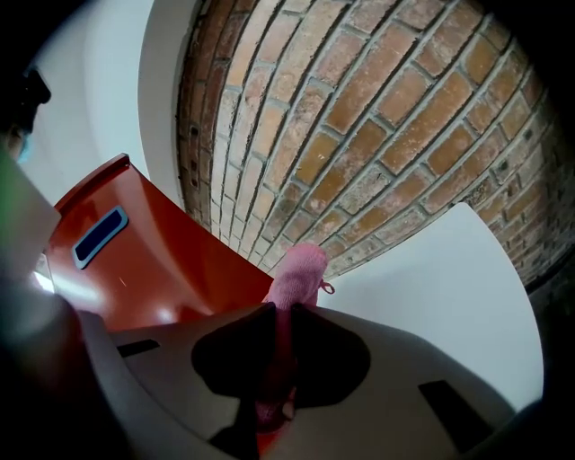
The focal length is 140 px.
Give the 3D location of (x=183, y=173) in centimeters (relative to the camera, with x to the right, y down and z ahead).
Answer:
(-40.0, -25.6, 43.4)

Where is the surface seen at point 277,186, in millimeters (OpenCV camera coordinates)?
(-19, -129, 324)

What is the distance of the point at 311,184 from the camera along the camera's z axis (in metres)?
0.285

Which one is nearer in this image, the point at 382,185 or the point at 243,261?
the point at 243,261

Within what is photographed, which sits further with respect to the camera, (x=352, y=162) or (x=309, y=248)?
(x=352, y=162)

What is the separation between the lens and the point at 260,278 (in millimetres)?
136

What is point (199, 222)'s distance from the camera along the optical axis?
2.082 feet

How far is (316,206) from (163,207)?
29.1 centimetres

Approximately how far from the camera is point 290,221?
1.252ft

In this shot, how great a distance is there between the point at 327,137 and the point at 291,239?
0.972 feet

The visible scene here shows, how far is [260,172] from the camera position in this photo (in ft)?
1.034

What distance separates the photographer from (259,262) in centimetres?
63.2

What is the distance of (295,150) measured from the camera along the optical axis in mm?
249

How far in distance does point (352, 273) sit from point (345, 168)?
307 millimetres

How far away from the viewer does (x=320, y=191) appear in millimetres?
288

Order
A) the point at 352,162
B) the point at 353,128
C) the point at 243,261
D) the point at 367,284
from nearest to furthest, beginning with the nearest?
the point at 243,261 < the point at 353,128 < the point at 352,162 < the point at 367,284

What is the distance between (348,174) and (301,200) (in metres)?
0.124

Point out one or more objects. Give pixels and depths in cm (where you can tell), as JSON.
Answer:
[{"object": "cloth", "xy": [301, 269], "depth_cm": 10.4}, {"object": "blue handle", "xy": [100, 234]}]
